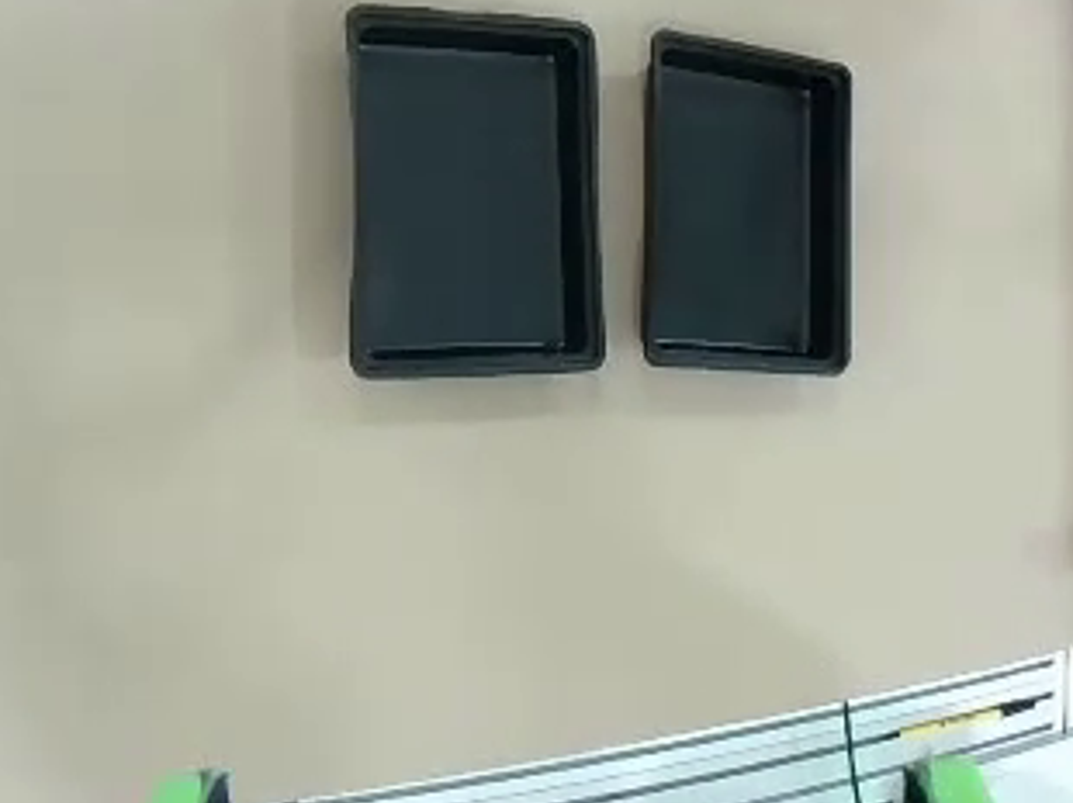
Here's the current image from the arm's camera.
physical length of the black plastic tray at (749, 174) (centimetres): 19
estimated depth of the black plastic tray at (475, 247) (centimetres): 66
